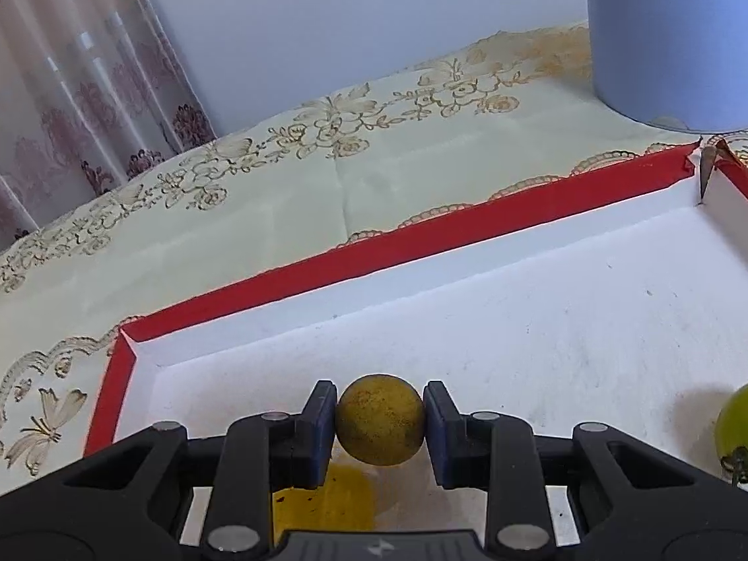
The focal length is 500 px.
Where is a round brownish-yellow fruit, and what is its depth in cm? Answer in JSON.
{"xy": [377, 412], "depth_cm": 13.0}
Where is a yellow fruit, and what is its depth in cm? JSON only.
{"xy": [344, 504], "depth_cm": 15.1}
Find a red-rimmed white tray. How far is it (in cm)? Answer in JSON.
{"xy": [612, 298], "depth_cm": 19.8}
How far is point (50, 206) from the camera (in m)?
0.806
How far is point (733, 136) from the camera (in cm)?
26.0
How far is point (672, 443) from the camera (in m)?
0.148
